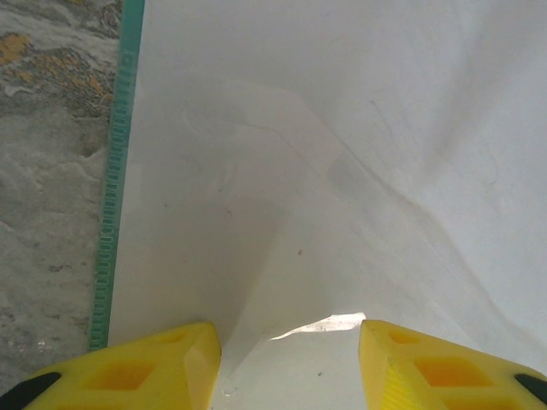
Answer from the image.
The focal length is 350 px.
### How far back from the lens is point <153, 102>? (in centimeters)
7.7 cm

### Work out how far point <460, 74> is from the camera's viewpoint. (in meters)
0.099 m

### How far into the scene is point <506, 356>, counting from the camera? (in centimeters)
12.9 cm

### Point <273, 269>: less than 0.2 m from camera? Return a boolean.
true

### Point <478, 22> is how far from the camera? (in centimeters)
9.8 cm

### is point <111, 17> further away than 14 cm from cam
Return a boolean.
false

